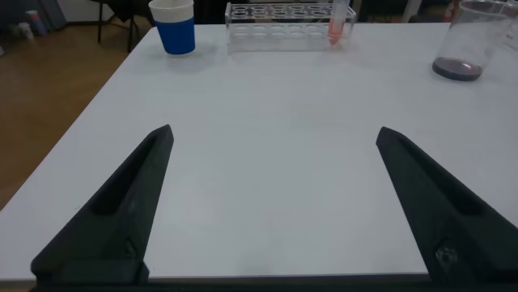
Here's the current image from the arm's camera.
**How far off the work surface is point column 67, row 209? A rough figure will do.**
about 0 inches

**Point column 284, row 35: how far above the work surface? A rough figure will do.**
about 1 inch

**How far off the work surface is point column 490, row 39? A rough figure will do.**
about 3 inches

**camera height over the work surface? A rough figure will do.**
about 9 inches

